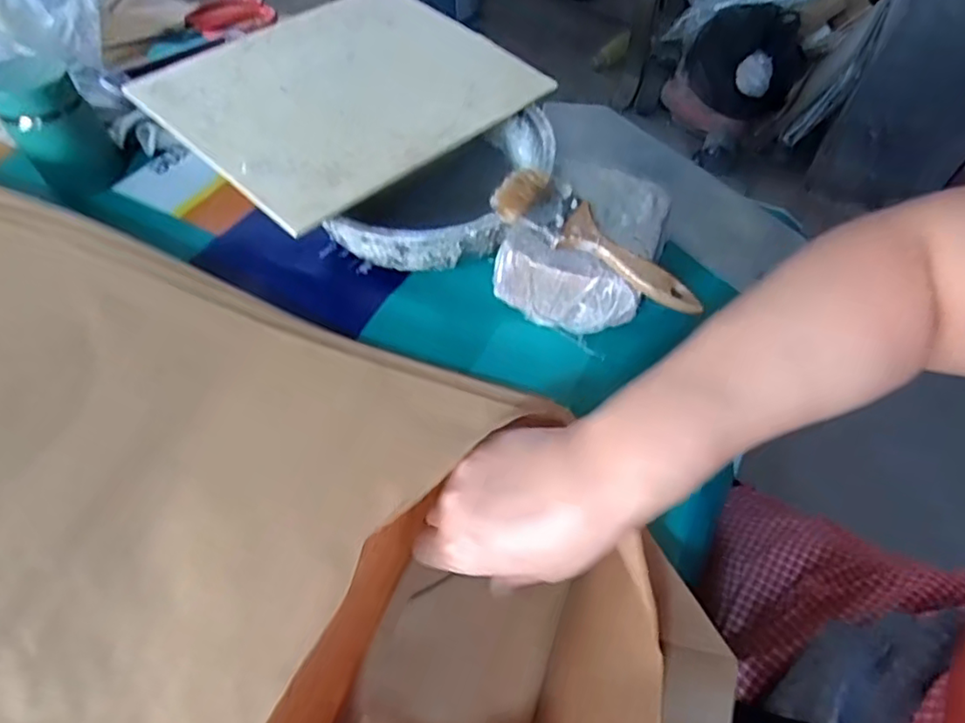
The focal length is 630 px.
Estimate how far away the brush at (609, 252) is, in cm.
46.8
